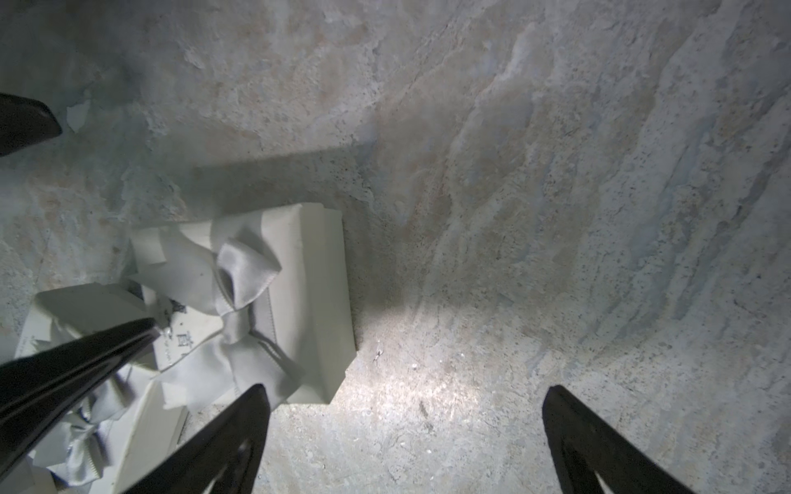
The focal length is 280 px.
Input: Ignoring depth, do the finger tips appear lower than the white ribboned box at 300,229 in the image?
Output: yes
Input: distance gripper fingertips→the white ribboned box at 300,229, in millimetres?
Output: 69
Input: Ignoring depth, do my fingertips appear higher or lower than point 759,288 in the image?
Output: lower
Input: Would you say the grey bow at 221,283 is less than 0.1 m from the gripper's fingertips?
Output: yes
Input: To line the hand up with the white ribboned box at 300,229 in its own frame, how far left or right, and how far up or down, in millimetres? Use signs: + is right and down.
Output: -39, -46
